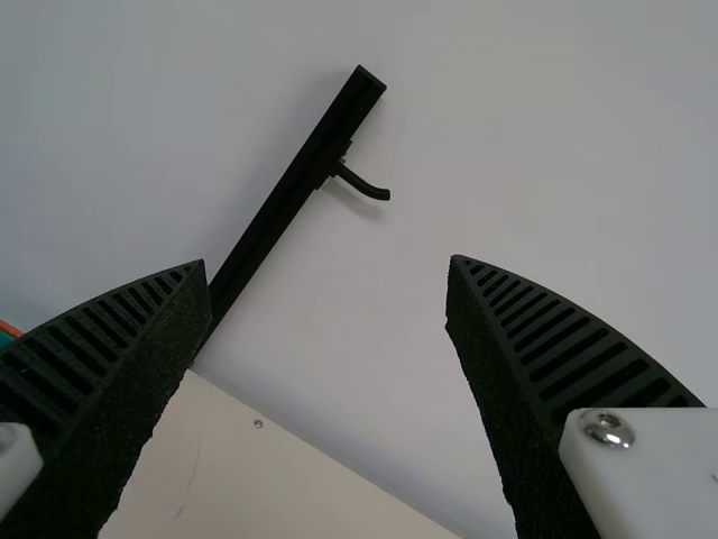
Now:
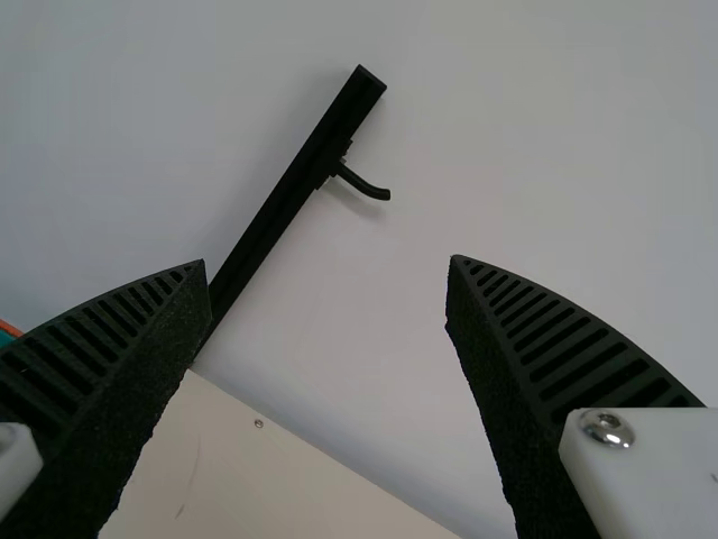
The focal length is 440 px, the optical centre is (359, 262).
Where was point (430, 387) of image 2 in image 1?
[430, 388]
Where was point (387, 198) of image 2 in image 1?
[387, 198]
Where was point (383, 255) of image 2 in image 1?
[382, 255]
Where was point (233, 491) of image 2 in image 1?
[233, 491]
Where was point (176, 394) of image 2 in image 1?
[176, 394]
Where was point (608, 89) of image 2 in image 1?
[608, 89]
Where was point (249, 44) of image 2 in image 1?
[249, 44]
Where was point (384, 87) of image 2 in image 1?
[383, 87]
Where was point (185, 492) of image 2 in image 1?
[185, 492]
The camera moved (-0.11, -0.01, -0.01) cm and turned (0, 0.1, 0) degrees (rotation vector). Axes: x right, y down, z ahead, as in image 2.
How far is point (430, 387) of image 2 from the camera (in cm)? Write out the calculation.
Match in image 1: (430, 388)
Lens distortion: small
With the camera's turn undone = (430, 388) rotated by (0, -0.1, 0) degrees = (429, 388)
Shift in x = 429 − 430 = -1 px, too small to triangulate
Depth ≈ 66.0 cm
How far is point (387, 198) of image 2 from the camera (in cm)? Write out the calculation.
Match in image 1: (387, 198)
Lens distortion: small
With the camera's turn undone = (387, 198) rotated by (0, -0.1, 0) degrees = (386, 198)
Shift in x = 386 − 387 = -1 px, too small to triangulate
Depth ≈ 53.7 cm
